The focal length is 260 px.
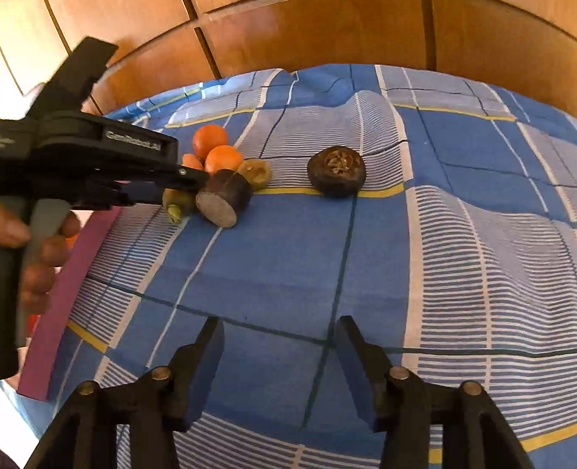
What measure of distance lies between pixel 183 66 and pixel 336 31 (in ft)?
0.990

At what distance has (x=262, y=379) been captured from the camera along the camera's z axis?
0.362 feet

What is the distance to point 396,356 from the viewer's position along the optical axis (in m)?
0.103

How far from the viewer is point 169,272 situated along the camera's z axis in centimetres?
16.9

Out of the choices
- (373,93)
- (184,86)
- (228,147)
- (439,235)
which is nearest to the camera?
(439,235)

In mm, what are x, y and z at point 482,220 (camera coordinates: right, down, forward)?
(128, -11, 139)

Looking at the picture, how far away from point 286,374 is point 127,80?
2.165 ft

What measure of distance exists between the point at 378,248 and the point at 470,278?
57 mm

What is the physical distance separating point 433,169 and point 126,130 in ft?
0.657

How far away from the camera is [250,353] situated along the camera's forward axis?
12.0 cm

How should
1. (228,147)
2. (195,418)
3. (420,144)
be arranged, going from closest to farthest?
(195,418), (420,144), (228,147)

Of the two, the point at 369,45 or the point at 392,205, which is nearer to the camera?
the point at 392,205

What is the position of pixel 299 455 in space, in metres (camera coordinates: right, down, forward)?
(0.006, 0.093, 0.083)

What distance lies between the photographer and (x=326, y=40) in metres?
0.347

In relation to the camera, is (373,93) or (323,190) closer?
(323,190)

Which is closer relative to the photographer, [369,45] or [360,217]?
[360,217]

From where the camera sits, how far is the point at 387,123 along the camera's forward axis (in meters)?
0.211

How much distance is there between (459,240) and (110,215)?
0.298 meters

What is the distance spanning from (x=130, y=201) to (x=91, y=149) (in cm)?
10.4

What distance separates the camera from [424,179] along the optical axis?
0.522 ft

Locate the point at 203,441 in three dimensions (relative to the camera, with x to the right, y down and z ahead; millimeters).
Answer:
(-40, 98, 91)

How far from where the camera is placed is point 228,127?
306 mm

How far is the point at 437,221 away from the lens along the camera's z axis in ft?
0.458
